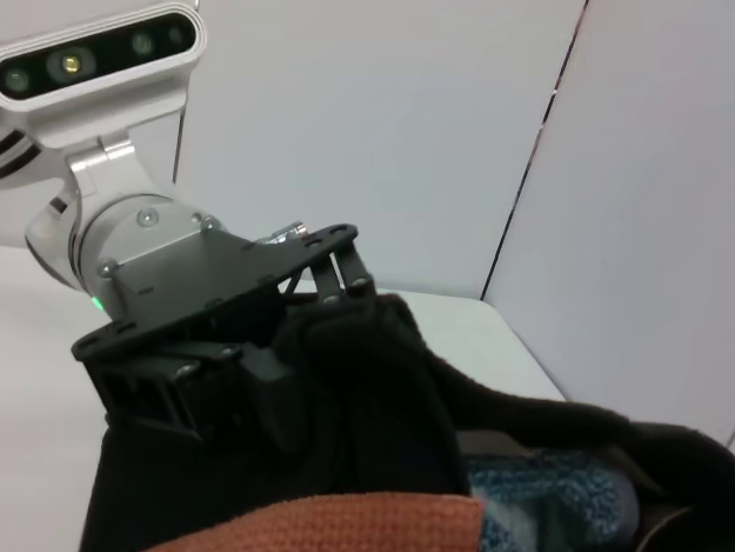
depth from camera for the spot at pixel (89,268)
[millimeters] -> approx. 285 millimeters
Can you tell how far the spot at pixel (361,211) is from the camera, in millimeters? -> approx. 830 millimeters
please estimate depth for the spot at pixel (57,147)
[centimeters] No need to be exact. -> approx. 29 centimeters
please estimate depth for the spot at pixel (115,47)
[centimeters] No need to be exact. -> approx. 29 centimeters
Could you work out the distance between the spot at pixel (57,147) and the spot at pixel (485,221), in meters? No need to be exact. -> approx. 0.64 meters
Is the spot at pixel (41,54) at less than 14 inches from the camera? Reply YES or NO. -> YES
